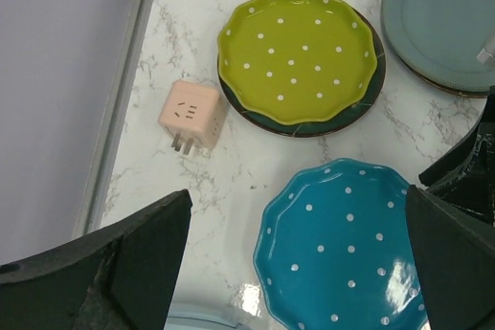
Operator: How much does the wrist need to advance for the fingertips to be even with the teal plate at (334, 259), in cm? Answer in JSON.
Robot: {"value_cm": 8.2}
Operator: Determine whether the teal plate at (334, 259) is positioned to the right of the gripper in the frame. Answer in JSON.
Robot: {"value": true}
